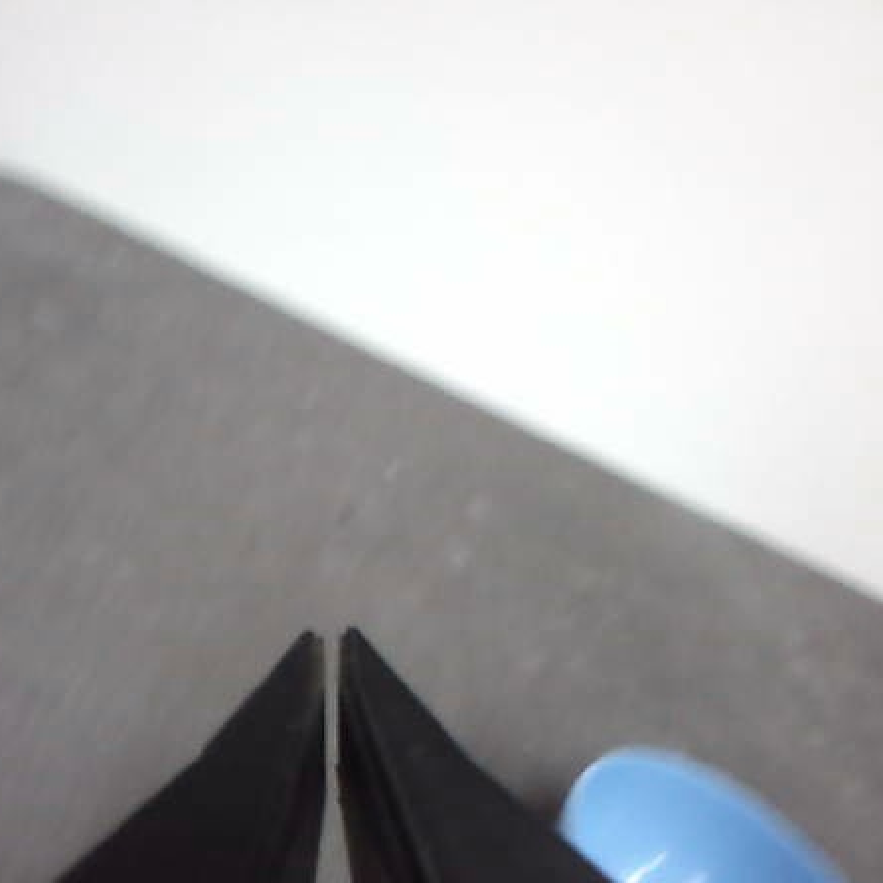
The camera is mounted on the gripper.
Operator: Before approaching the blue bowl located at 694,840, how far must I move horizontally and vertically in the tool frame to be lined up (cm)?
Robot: Go 14.2 cm to the right and 20.1 cm down.
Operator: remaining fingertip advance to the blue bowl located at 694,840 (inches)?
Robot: It's 6.8 in.
